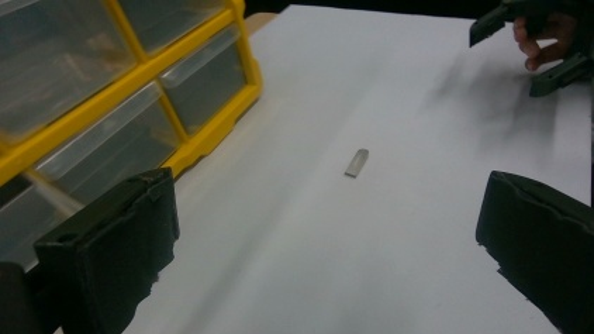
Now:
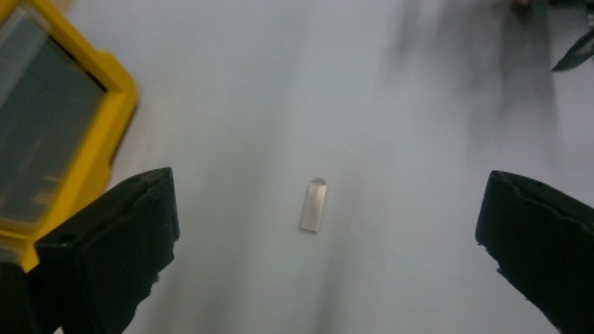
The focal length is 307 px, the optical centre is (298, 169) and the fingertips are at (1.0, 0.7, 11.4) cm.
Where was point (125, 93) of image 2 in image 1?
[257, 87]
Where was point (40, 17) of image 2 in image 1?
[238, 31]
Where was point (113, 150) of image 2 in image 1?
[238, 115]
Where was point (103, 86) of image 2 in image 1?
[246, 80]
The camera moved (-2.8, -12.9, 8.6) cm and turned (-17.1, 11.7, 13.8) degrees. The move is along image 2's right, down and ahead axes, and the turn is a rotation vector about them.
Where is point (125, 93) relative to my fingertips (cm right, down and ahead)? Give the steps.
Match in image 1: (257, 87)
Lens distortion: small
With the camera's turn undone = (257, 87) rotated by (17.1, -11.7, -13.8) degrees = (145, -8)
Shift in y = -8 − 93 = -101 px
Pixels from centre = -8 − 169 = -177 px
Depth = (focal length × move down − pixels from centre × move ahead) ÷ shift = (307 × (-12.9) − (-177) × 8.6) ÷ (-101) = (-3960.3 − (-1522.2)) ÷ (-101) = -2438.1 ÷ (-101) = 24.1 cm
Right of the camera ≈ -13.7 cm
Down from the camera ≈ -6.0 cm
Offset = (right, down, depth) − fingertips = (-13.7, -6.0, 24.1) − (1.0, 0.7, 11.4) = (-14.7, -6.7, 12.7) cm
Would the fingertips close on that exact spot? no
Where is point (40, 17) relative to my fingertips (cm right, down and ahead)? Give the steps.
Match in image 1: (238, 31)
Lens distortion: small
With the camera's turn undone = (238, 31) rotated by (17.1, -11.7, -13.8) degrees = (93, -85)
Shift in y = -85 − 17 = -102 px
Pixels from centre = -85 − 169 = -254 px
Depth = (focal length × move down − pixels from centre × move ahead) ÷ shift = (307 × (-12.9) − (-254) × 8.6) ÷ (-102) = (-3960.3 − (-2184.4)) ÷ (-102) = -1775.9 ÷ (-102) = 17.4 cm
Right of the camera ≈ -14.8 cm
Down from the camera ≈ -8.7 cm
Offset = (right, down, depth) − fingertips = (-14.8, -8.7, 17.4) − (1.0, 0.7, 11.4) = (-15.8, -9.4, 6.0) cm
Would the fingertips close on that exact spot? no
